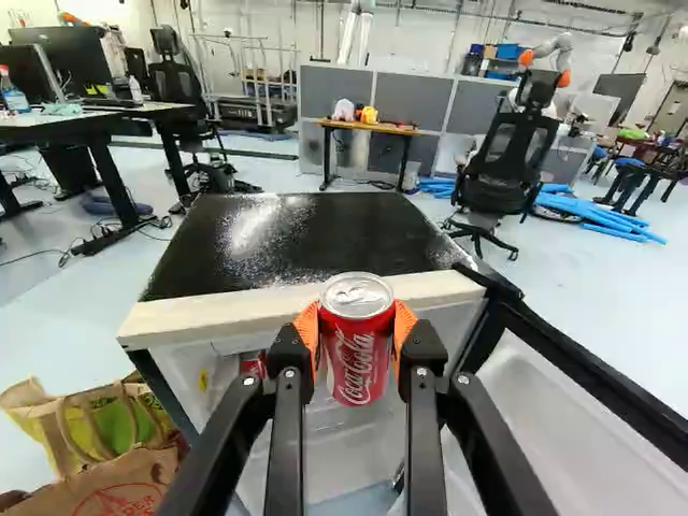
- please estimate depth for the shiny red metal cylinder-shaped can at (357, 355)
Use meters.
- approximately 0.19 meters
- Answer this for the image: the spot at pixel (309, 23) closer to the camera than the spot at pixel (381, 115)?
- no
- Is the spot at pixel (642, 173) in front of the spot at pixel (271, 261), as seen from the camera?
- no
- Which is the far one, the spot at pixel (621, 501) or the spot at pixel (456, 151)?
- the spot at pixel (456, 151)
